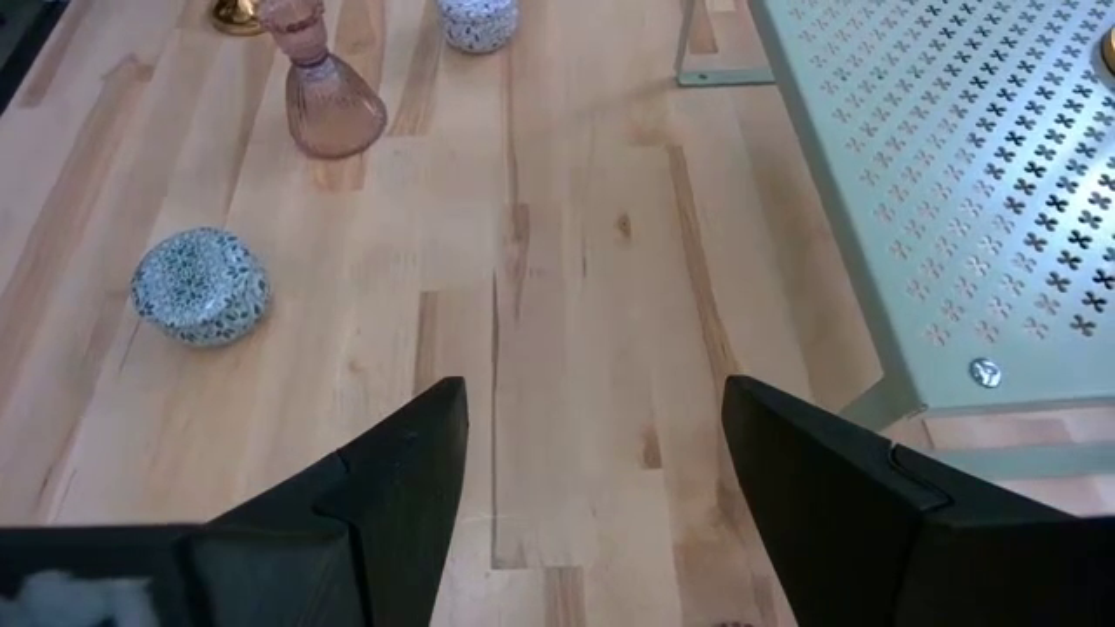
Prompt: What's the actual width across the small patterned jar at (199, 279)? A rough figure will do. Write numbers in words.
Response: Seven centimetres

